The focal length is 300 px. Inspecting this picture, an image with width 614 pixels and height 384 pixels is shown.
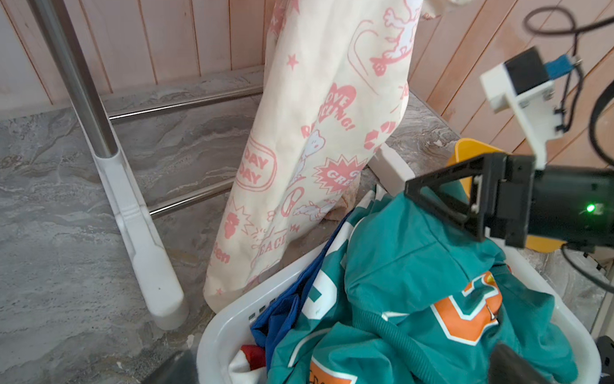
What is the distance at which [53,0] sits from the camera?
0.805ft

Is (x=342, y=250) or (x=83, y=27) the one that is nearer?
(x=342, y=250)

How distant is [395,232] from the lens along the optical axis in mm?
243

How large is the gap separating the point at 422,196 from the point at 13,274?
1.350 feet

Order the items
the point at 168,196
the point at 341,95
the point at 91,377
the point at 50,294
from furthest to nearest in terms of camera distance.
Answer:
the point at 168,196 → the point at 50,294 → the point at 91,377 → the point at 341,95

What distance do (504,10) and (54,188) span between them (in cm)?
79.0

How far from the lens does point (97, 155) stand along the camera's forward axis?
0.36 m

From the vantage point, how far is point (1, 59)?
426 mm

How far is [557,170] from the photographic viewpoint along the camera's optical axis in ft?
0.68

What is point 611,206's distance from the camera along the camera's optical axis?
0.18m

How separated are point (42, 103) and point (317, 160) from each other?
473 mm

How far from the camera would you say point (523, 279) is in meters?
0.26

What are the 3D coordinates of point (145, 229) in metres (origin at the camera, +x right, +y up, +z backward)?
(-0.170, -0.037, -0.345)

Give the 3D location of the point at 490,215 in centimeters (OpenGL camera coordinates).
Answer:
(14.2, -1.7, -21.6)

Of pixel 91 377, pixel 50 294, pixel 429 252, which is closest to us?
pixel 429 252

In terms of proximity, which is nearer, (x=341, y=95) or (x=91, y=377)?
(x=341, y=95)

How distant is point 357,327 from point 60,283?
312 mm

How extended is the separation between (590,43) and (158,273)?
2.429 ft

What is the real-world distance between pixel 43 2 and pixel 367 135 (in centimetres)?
25.4

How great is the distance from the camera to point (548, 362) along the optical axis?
8.61 inches

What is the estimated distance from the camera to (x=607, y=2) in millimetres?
439

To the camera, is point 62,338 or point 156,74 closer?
point 62,338

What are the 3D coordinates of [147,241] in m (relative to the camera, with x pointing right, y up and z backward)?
(-0.164, -0.048, -0.338)
